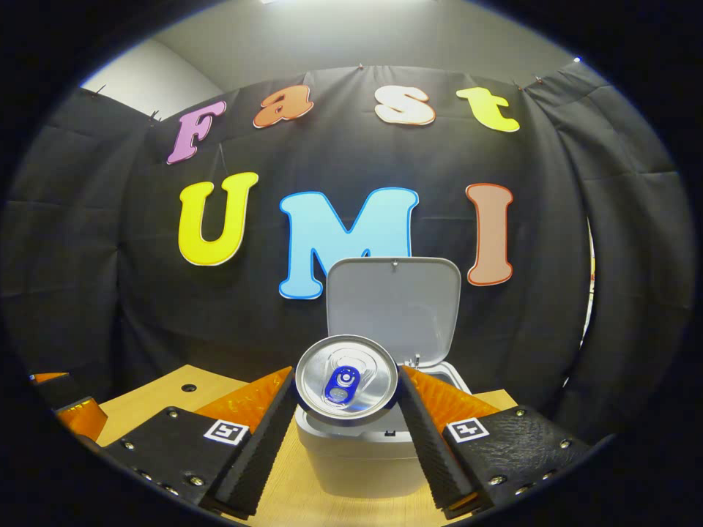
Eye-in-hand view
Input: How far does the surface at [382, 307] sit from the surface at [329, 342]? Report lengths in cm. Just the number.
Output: 18.5
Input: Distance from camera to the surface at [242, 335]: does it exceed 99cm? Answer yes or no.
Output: no
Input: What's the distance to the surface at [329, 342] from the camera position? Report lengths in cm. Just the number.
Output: 13.8
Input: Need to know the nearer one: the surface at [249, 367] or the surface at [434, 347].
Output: surface at [434, 347]
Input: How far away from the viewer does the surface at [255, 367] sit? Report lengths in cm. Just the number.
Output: 58.3
